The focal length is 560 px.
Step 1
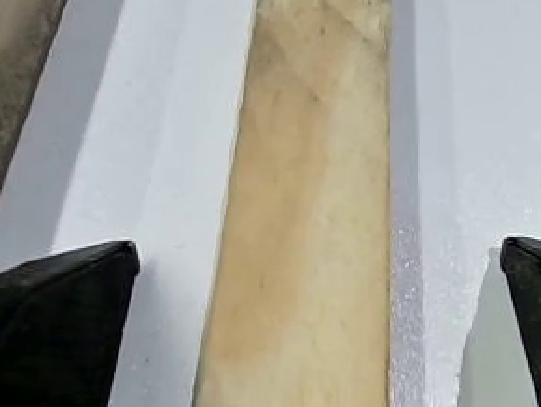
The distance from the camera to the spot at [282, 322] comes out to 8.2 centimetres.
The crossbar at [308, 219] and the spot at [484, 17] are 6.5 centimetres apart.
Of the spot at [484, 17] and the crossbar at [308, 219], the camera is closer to the crossbar at [308, 219].
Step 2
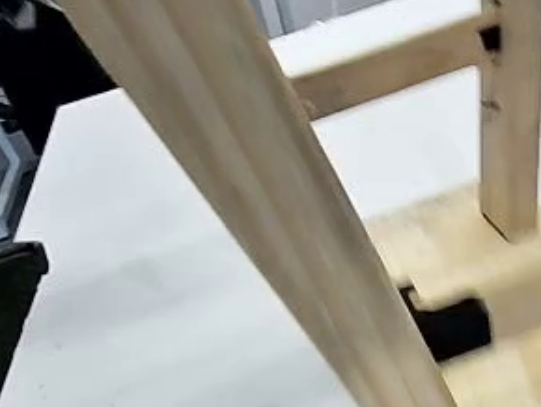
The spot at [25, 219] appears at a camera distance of 56.4 centimetres.
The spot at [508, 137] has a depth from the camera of 28.8 centimetres.
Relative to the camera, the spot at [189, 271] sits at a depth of 40.5 centimetres.
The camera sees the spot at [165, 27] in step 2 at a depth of 9.5 centimetres.
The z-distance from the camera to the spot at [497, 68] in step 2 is 26.8 centimetres.
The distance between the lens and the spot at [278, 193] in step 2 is 11.1 centimetres.
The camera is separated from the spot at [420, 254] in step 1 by 9.7 centimetres.
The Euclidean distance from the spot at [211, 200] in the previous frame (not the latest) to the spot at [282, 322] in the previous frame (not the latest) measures 3.2 centimetres.
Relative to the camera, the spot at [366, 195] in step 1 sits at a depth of 9.1 centimetres.
